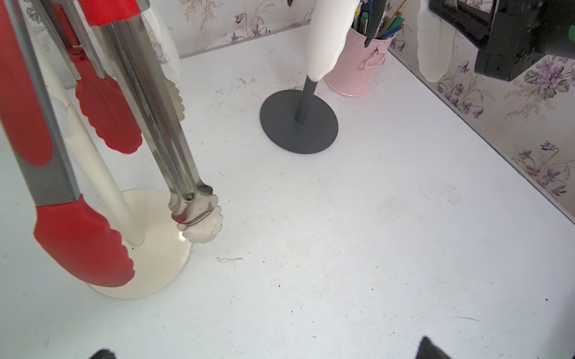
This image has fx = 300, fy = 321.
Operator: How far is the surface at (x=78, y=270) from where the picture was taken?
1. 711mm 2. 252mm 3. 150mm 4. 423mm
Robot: 3. 150mm
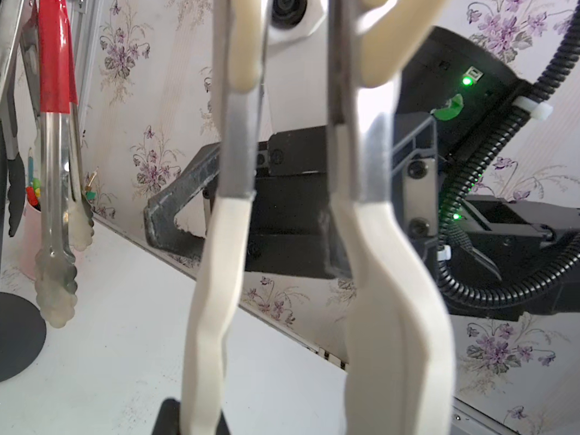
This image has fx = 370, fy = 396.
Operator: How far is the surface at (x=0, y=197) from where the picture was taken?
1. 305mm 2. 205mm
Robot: 1. 305mm
